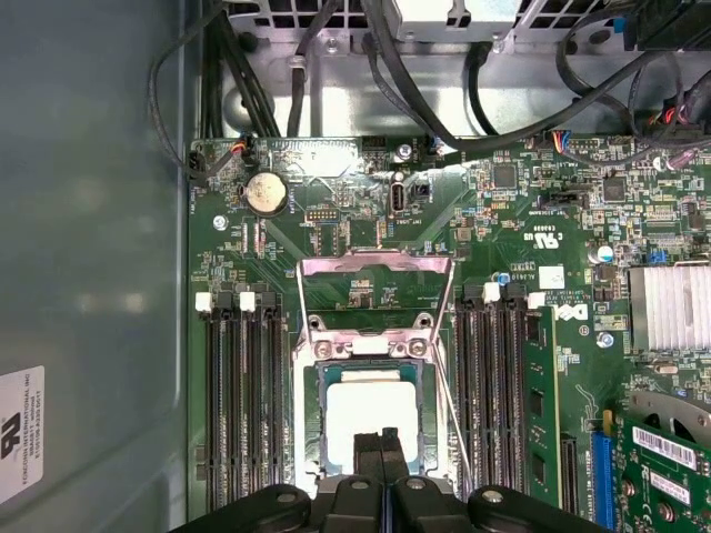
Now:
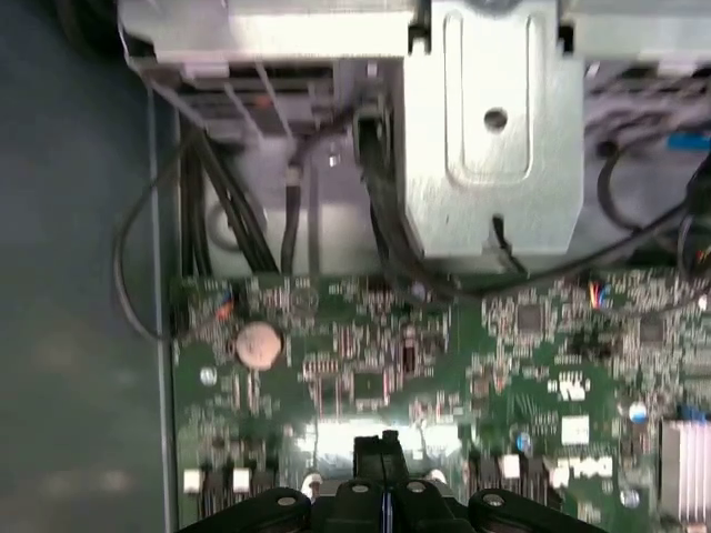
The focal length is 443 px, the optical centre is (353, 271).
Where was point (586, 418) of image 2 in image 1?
[560, 267]
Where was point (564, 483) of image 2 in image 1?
[542, 306]
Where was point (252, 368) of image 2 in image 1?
[260, 214]
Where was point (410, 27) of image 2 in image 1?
out of view
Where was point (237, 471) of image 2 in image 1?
[243, 293]
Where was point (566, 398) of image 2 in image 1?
[541, 246]
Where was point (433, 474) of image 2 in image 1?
[423, 316]
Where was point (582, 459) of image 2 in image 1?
[559, 304]
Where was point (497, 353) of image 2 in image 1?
[477, 206]
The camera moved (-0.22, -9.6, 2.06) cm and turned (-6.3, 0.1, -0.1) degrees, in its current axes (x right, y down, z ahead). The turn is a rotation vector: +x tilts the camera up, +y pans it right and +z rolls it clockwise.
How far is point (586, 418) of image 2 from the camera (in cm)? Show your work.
Same point in image 1: (560, 267)
Lens distortion: small
With the camera's turn undone = (560, 267) rotated by (6.3, -0.1, 0.1) degrees = (561, 218)
Disparity in y = 218 - 418 = -200 px
Pixels from centre = 218 - 271 = -53 px
Depth = (focal length * move down - pixels from centre * move ahead) / disparity = (443 * (-9.6) - (-53) * 2.06) / (-200) = (-4252.8 - (-109.18)) / (-200) = -4143.62 / (-200) = 20.7 cm
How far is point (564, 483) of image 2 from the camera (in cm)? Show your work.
Same point in image 1: (542, 306)
Lens distortion: small
With the camera's turn undone = (542, 306) rotated by (6.3, -0.1, 0.1) degrees = (541, 258)
Disparity in y = 258 - 483 = -225 px
Pixels from centre = 258 - 271 = -13 px
Depth = (focal length * move down - pixels from centre * move ahead) / disparity = (443 * (-9.6) - (-13) * 2.06) / (-225) = (-4252.8 - (-26.78)) / (-225) = -4226.02 / (-225) = 18.8 cm
